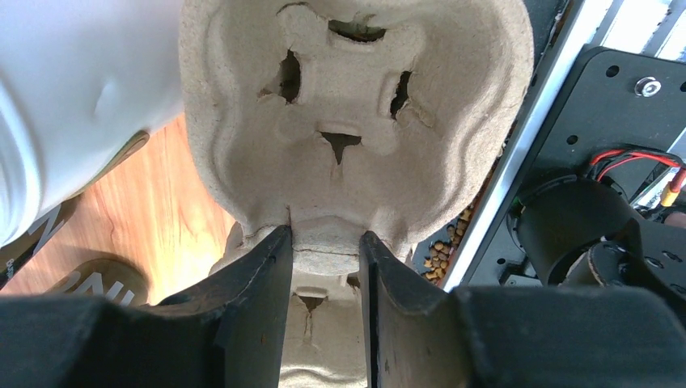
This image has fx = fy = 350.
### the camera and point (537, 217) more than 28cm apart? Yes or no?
no

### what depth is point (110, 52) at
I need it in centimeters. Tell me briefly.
Close to 11.6cm.

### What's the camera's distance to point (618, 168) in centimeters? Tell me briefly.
21.1cm, roughly.

